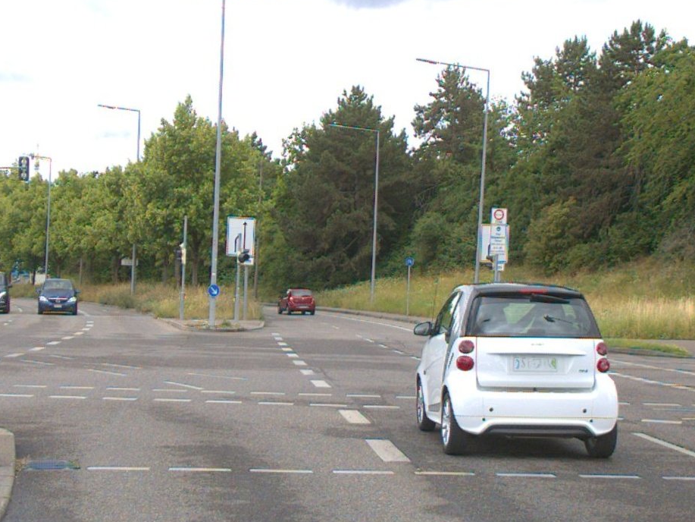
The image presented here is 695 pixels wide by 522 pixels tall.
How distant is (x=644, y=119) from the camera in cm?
6432

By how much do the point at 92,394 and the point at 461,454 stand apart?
24.2 ft

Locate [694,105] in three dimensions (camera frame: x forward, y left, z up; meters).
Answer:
(66.13, -18.34, 7.82)

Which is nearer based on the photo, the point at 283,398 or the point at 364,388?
the point at 283,398

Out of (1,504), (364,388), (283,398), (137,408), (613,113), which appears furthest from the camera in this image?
(613,113)

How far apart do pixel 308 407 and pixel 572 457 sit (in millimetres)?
4972

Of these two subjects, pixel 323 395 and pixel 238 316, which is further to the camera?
pixel 238 316

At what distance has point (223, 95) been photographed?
42778mm

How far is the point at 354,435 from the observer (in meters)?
12.8

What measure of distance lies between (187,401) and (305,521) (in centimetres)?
825

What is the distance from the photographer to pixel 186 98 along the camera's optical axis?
6311cm

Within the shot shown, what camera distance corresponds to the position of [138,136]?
236 ft

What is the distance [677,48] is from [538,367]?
205 feet

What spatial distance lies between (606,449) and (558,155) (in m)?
63.6

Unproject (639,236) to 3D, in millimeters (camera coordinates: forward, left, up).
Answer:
(70146, -16403, 1293)

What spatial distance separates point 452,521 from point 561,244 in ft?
214

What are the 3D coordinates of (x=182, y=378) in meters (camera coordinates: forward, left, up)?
(20.26, 2.76, -1.87)

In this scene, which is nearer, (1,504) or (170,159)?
(1,504)

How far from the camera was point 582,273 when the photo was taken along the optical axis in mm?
67102

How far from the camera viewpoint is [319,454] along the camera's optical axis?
11.1 metres

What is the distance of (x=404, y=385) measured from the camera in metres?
19.8

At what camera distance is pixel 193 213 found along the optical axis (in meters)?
60.5

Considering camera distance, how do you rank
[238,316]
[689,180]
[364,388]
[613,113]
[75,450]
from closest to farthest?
[75,450] → [364,388] → [238,316] → [689,180] → [613,113]
